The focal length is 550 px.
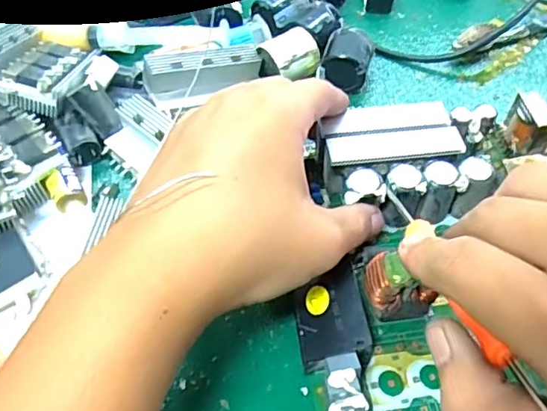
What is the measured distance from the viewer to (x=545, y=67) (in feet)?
1.24

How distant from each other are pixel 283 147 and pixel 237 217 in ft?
0.12

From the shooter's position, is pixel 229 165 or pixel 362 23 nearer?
pixel 229 165

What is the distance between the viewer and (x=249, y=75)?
358mm

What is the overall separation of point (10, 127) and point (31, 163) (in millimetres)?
30

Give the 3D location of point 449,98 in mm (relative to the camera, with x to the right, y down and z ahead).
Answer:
(115, -70, 358)

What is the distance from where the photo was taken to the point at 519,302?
0.454 feet

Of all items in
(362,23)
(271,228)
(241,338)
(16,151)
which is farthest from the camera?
(362,23)

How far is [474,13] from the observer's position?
422 mm

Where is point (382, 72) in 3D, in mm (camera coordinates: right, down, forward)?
(74, -90, 371)

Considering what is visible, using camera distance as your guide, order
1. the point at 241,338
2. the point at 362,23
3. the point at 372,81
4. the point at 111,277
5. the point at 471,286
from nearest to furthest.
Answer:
the point at 471,286 < the point at 111,277 < the point at 241,338 < the point at 372,81 < the point at 362,23

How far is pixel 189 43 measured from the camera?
0.37 m

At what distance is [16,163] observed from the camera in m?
0.29

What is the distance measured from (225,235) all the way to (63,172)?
144 mm

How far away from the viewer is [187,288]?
0.18 m

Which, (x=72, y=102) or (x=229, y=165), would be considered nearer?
(x=229, y=165)

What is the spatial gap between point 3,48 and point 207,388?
0.743 feet

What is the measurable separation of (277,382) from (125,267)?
3.80 inches

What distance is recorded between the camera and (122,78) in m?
0.34

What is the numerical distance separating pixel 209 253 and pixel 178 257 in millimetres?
10

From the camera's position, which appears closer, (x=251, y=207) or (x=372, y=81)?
(x=251, y=207)

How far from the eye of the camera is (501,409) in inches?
5.85

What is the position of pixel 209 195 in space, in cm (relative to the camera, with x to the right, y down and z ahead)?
(-2.2, -0.4, 19.4)
